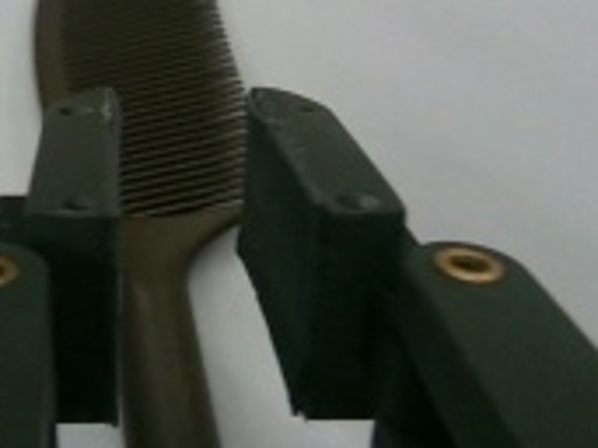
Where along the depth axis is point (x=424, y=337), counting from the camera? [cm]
7.5 cm
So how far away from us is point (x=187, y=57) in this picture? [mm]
197 mm
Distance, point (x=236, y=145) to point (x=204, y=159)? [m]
0.009 m
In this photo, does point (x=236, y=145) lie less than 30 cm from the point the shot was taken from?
yep
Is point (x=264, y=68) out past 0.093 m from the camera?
yep
